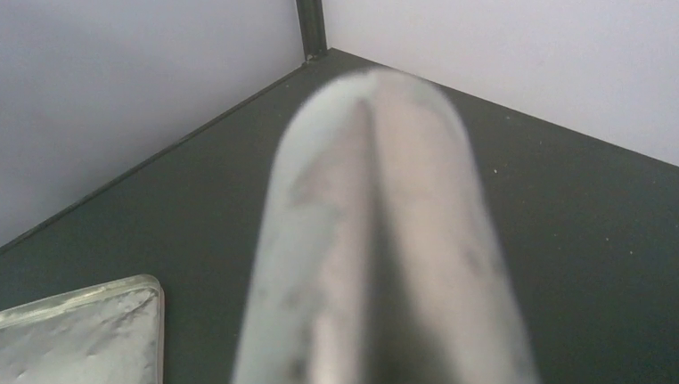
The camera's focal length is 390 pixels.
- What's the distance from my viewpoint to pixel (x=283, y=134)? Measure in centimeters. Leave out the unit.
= 46.8
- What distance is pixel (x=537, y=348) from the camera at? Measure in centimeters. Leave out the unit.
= 26.5
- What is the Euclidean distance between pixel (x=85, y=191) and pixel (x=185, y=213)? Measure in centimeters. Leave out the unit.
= 18.9
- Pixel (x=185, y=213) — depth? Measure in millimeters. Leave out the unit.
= 390
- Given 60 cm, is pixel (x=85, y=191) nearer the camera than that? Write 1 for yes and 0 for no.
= 1
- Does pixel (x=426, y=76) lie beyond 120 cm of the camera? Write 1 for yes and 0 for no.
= 0
